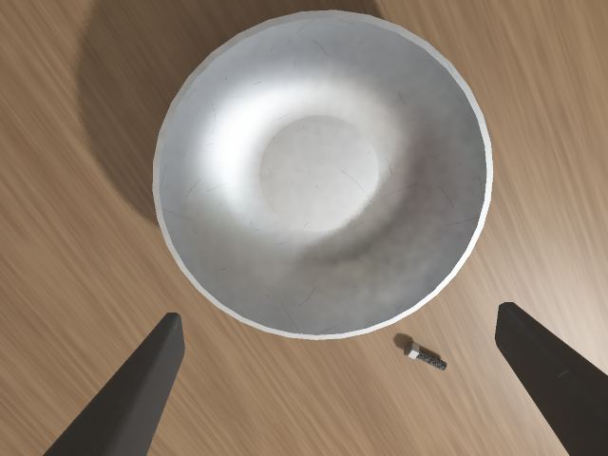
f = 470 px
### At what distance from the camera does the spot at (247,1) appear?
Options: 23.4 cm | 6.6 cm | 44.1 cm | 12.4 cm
23.4 cm

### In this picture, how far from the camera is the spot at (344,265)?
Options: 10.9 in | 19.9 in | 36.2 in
10.9 in

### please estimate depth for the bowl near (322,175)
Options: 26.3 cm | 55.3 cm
26.3 cm

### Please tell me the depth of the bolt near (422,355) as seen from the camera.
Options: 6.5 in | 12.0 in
12.0 in

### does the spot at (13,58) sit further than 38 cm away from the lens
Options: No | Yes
No

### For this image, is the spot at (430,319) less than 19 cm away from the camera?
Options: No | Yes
No

